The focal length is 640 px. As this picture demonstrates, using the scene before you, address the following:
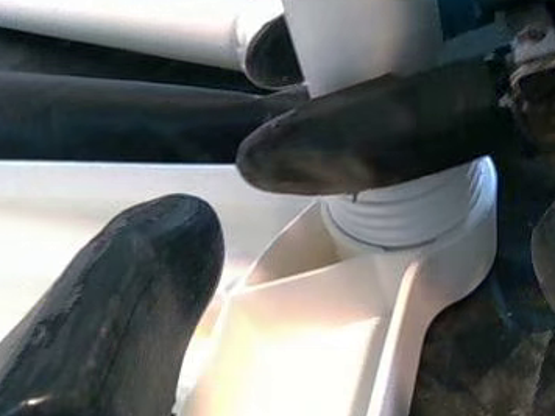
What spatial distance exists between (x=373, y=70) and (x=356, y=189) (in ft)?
0.093

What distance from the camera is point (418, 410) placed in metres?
0.177

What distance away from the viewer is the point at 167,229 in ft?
0.280

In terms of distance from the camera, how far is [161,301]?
0.080 m

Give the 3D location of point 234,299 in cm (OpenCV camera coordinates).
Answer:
(-1.3, 2.7, 19.2)

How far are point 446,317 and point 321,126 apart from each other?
0.082 metres

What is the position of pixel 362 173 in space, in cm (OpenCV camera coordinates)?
(2.0, -0.8, 14.5)

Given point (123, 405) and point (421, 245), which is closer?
point (123, 405)

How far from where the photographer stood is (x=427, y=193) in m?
0.168

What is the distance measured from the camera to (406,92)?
0.136m

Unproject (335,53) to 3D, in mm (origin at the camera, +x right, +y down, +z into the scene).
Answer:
(13, -36, 142)

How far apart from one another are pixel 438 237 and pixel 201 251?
100 millimetres

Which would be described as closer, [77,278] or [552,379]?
[77,278]

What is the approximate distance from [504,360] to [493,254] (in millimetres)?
33

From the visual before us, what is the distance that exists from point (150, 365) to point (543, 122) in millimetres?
95

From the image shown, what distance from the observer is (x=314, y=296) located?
0.625 ft

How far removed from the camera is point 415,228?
175mm

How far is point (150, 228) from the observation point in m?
0.084

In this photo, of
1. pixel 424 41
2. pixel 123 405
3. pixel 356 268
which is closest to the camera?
pixel 123 405

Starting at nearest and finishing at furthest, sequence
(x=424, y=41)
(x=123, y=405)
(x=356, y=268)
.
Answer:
(x=123, y=405) < (x=424, y=41) < (x=356, y=268)

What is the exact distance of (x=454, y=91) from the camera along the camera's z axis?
13.2cm

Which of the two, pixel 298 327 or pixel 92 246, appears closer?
pixel 92 246

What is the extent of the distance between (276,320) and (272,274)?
0.014 meters
